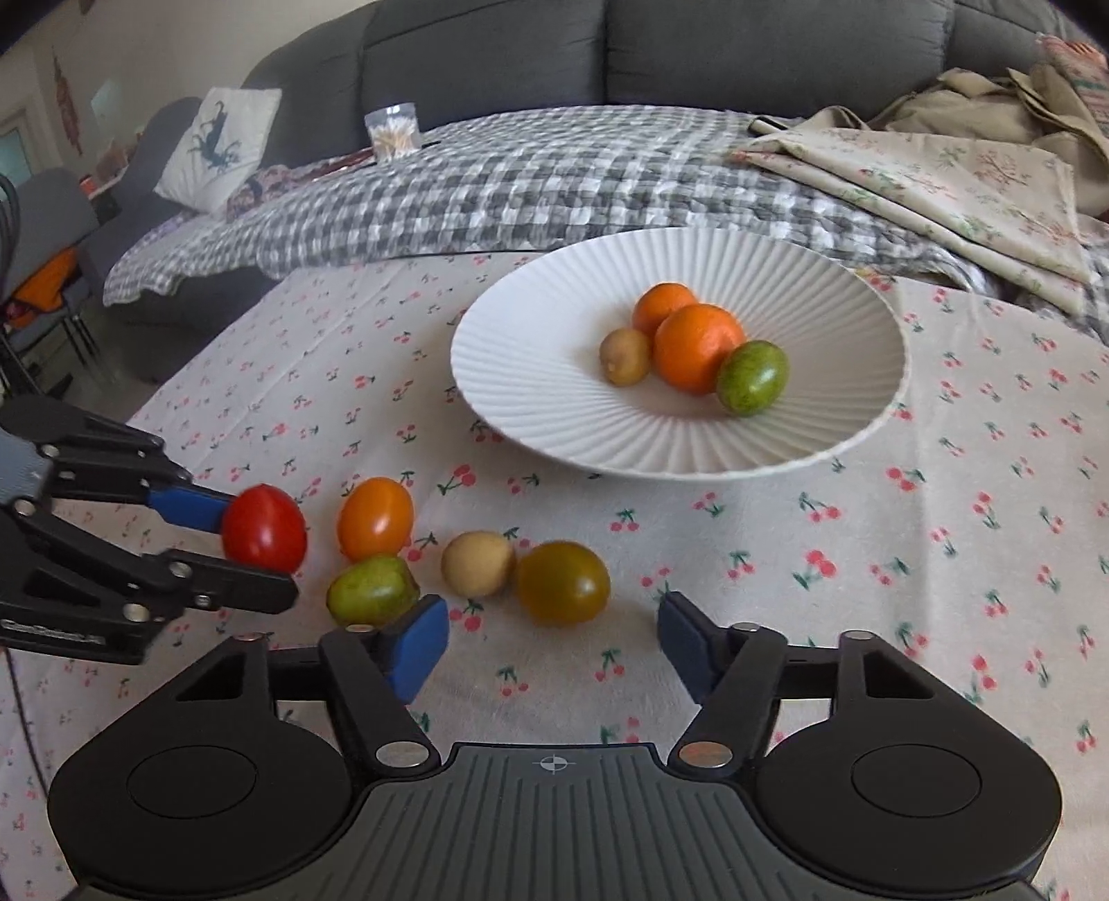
If this photo were rotated 180 degrees, would the orange tomato near (376, 518) end up right of centre? Format: JSON
=> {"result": "yes"}
If the image is given a quarter turn counterclockwise, would the orange tomato near (376, 518) end up below or above the dark tomato near (561, 584)? Format: JSON
=> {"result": "below"}
Horizontally in the camera view, the space between the cherry-print worktop near (935, 554) and the dark tomato near (561, 584) lies on which side of the cherry-print worktop near (935, 554), right or left? Format: JSON
=> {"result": "left"}
